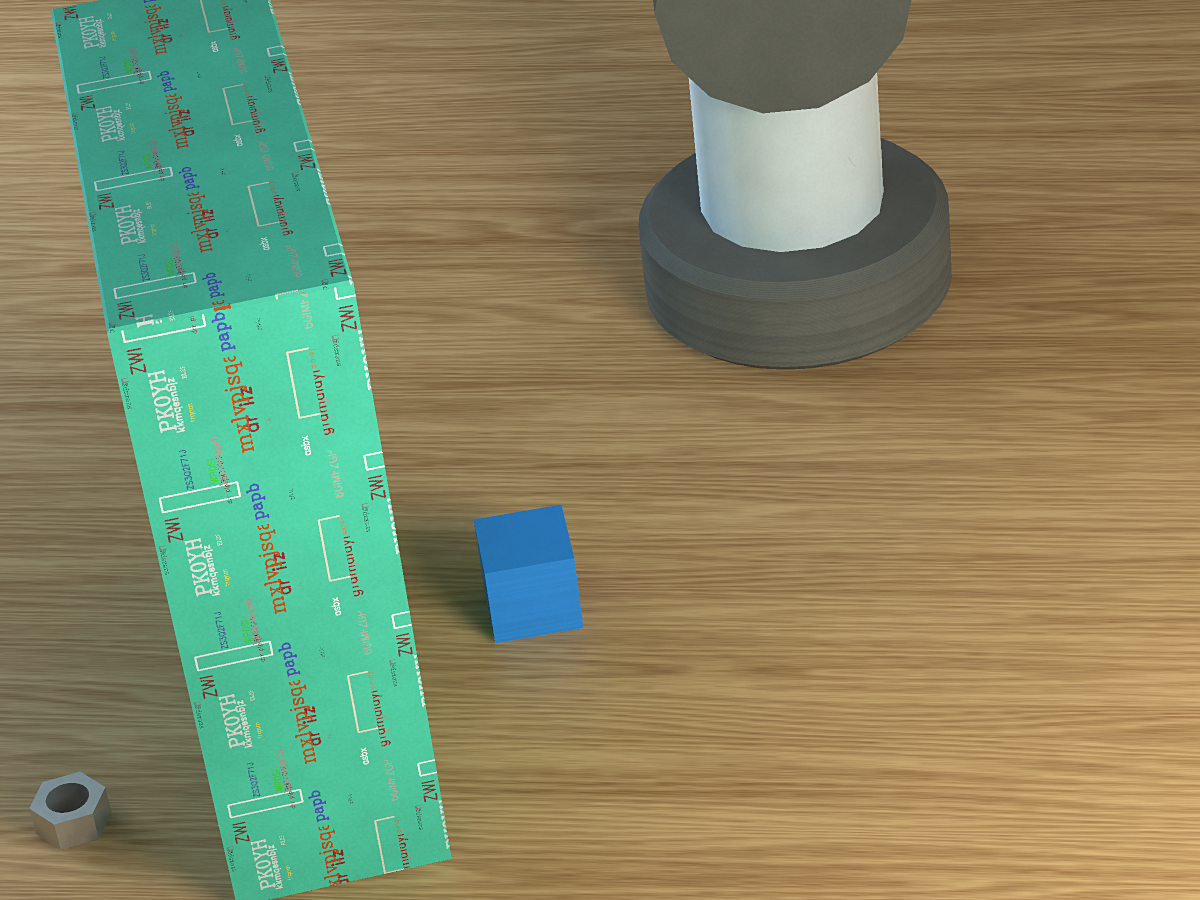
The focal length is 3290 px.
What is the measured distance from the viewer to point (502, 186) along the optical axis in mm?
1200

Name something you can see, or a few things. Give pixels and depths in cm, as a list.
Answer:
- nut (66, 800): 94.7 cm

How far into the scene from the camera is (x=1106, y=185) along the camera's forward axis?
1161 millimetres

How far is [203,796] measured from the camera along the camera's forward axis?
0.949 metres

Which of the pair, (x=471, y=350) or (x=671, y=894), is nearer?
(x=671, y=894)

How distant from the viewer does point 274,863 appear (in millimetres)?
903

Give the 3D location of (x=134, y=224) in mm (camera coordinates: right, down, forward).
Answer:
(-118, -57, 832)

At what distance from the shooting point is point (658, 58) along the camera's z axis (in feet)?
4.145

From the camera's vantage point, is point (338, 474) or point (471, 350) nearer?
point (338, 474)

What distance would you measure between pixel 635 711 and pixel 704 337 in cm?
17.5

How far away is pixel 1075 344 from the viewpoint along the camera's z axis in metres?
1.086

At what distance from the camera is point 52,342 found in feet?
3.760

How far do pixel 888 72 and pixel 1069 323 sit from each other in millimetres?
180

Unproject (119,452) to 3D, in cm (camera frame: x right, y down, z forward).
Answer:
(-15.9, 0.1, 108.9)

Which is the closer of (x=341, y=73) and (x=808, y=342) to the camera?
(x=808, y=342)

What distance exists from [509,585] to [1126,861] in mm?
204

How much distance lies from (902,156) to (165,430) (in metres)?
0.386

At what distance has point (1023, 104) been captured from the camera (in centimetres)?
121.0
